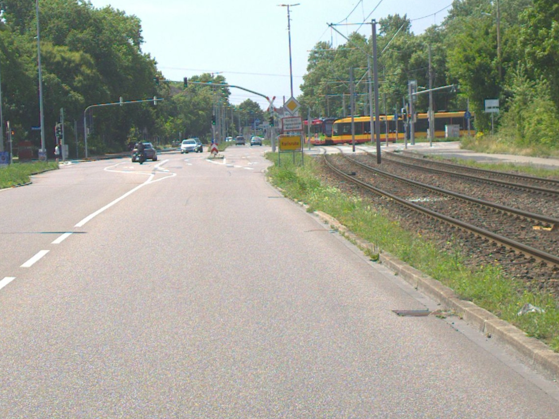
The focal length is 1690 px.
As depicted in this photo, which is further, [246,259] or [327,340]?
[246,259]

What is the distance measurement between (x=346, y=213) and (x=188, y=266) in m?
11.7

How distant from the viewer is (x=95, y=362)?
11581 millimetres

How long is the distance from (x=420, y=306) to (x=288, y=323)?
2.04 m

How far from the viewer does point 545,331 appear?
12.5m

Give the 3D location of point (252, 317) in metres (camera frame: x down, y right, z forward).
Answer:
(0.93, -0.23, 14.54)

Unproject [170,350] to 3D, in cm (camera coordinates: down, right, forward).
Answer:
(101, -79, 1223)

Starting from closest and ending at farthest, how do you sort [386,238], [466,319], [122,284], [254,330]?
[254,330] → [466,319] → [122,284] → [386,238]

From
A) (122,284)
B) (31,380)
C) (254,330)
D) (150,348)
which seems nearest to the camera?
(31,380)

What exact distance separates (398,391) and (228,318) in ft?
14.2

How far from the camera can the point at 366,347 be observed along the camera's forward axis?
1275cm

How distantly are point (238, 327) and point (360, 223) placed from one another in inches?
565

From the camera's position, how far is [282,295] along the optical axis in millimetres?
16706

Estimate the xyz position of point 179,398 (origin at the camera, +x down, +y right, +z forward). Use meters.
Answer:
(1.11, -0.59, 9.97)

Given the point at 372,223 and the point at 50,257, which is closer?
the point at 50,257

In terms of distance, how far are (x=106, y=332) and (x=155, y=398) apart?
11.7 ft

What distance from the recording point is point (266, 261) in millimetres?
20898

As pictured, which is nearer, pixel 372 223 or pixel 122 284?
pixel 122 284

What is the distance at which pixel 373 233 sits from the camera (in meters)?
25.4

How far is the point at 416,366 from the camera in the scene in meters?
11.6

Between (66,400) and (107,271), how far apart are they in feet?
30.0

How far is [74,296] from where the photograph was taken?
1631 centimetres

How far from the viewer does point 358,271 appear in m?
19.6
